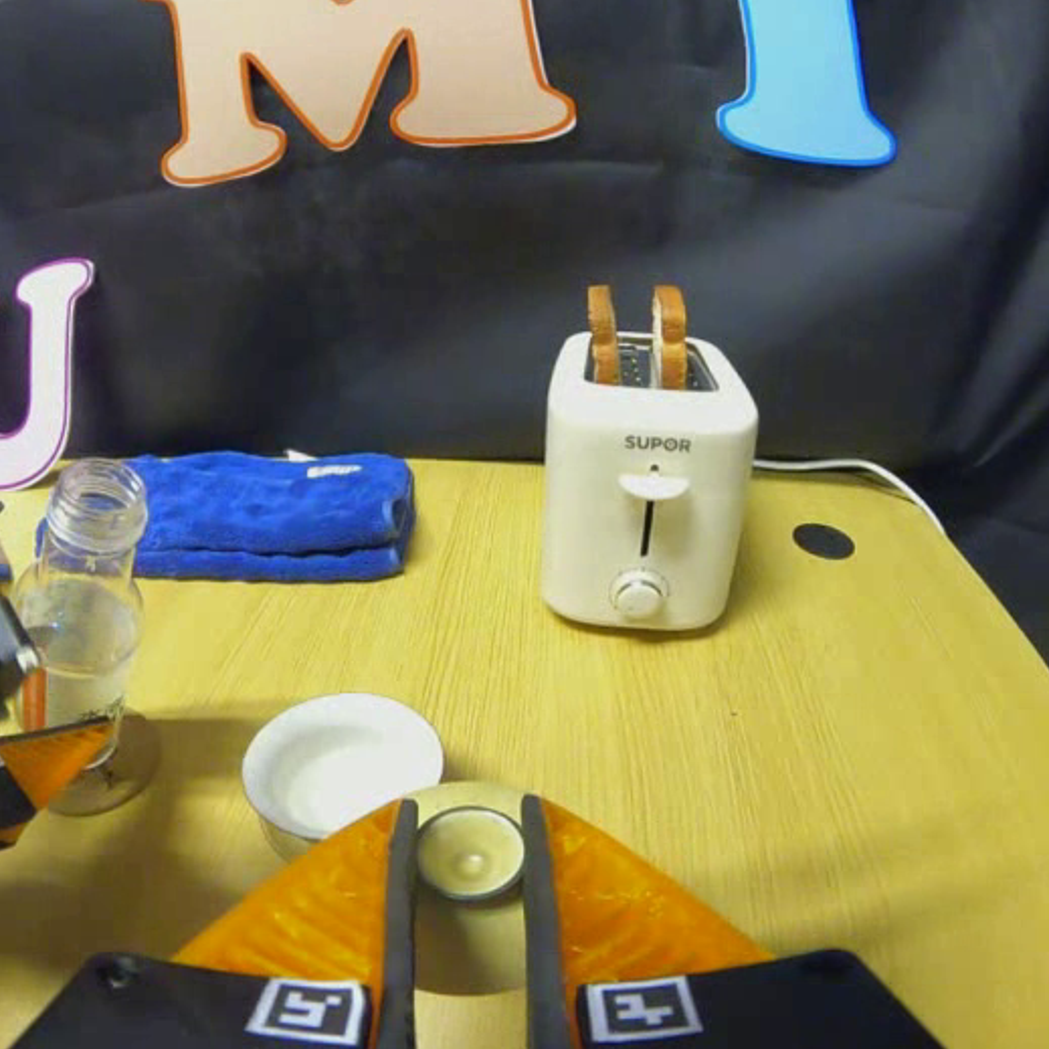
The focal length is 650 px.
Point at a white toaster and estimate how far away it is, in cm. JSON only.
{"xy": [653, 447], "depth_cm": 34.2}
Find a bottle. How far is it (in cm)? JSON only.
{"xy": [77, 599], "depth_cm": 23.4}
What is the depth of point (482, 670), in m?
0.394
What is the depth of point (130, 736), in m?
0.327
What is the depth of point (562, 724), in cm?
34.8
